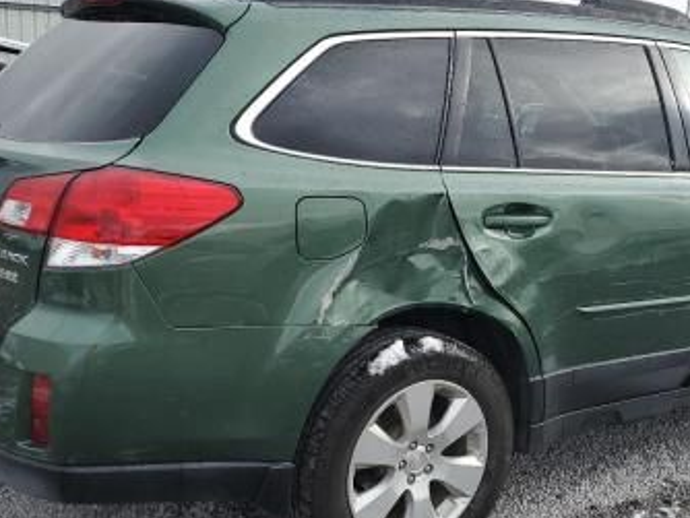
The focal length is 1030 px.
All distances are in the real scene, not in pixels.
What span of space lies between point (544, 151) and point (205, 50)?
3.58 ft

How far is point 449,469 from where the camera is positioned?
3.02m

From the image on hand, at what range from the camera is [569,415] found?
330 cm

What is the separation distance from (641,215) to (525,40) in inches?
26.9

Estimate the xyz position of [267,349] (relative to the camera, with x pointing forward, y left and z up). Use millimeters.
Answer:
(2685, 196, -234)

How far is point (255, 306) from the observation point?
2.65 metres

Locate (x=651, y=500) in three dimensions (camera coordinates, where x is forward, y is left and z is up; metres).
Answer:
(3.56, -1.09, -0.86)

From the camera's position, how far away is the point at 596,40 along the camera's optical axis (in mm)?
3450

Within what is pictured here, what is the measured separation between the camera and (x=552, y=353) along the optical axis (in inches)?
125

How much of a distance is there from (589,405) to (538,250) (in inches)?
24.1

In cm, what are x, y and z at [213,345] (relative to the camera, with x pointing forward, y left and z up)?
(263, 32, -22)

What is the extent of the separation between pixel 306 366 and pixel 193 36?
3.14 ft

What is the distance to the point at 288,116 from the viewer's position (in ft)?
9.23

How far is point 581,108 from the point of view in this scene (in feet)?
11.0

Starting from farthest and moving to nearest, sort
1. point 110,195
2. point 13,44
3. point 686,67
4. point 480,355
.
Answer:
point 13,44 → point 686,67 → point 480,355 → point 110,195

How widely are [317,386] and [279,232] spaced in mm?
431

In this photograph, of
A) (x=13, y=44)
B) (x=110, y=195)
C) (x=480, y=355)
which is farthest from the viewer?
(x=13, y=44)

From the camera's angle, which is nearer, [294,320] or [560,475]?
[294,320]

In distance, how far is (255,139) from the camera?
2.74 meters

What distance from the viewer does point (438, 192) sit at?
293 cm

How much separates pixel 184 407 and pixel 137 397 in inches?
4.7

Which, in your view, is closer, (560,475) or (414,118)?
(414,118)

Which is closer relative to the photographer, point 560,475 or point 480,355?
point 480,355
